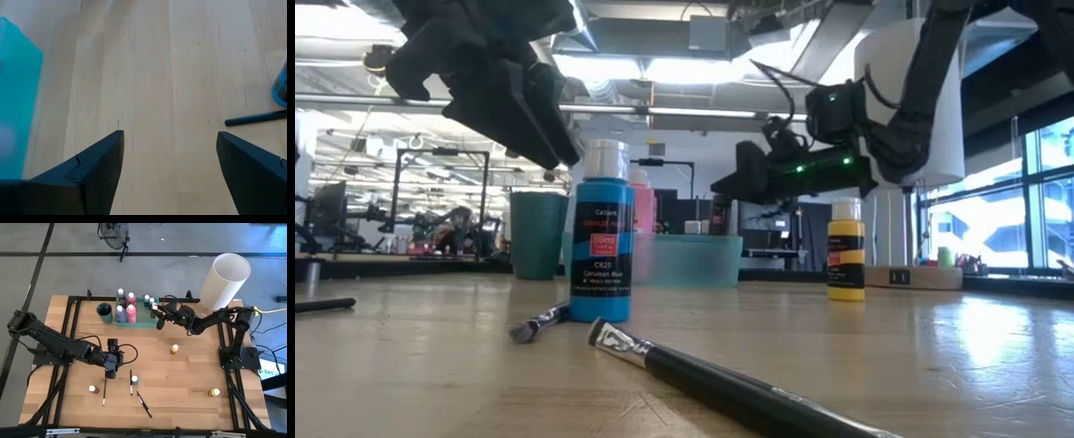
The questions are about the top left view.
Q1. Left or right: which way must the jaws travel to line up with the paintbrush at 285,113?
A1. right

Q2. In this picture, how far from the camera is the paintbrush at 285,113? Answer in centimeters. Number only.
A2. 19

